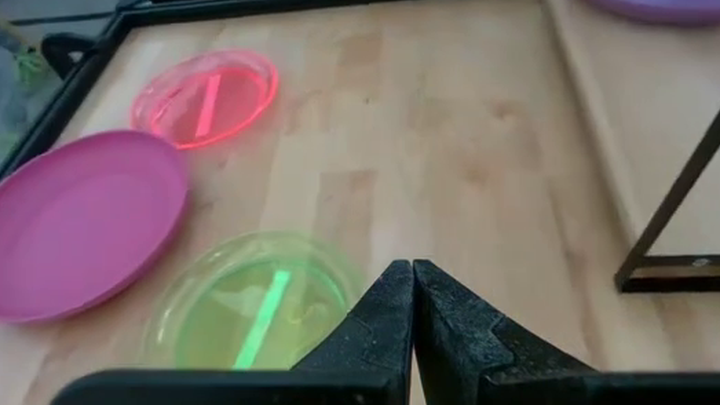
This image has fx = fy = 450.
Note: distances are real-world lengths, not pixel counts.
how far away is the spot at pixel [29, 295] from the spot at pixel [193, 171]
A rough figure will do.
0.16 m

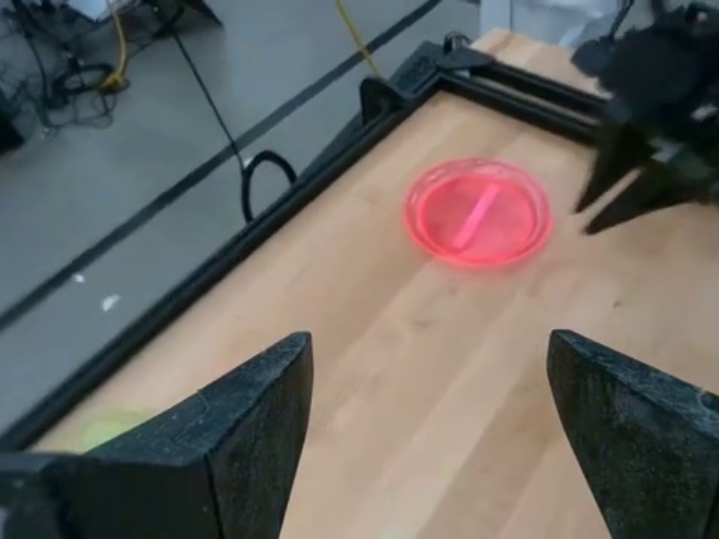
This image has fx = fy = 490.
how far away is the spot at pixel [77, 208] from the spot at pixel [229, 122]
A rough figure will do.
0.67 m

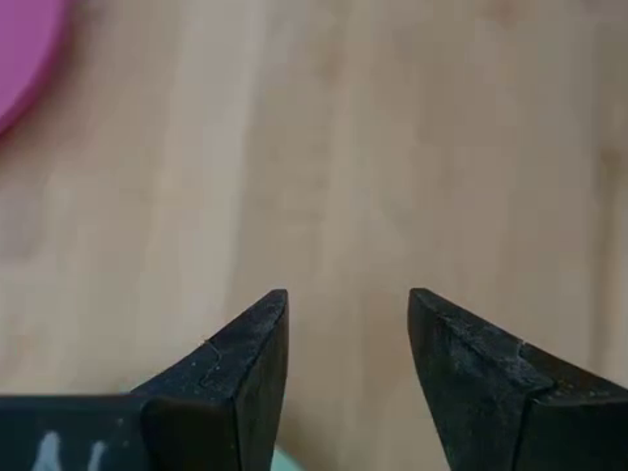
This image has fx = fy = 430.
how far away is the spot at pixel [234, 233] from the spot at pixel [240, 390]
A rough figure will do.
0.17 m

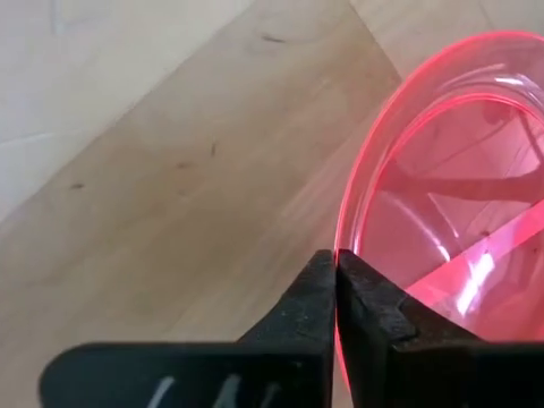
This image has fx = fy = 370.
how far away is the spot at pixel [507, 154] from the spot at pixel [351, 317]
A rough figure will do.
0.11 m

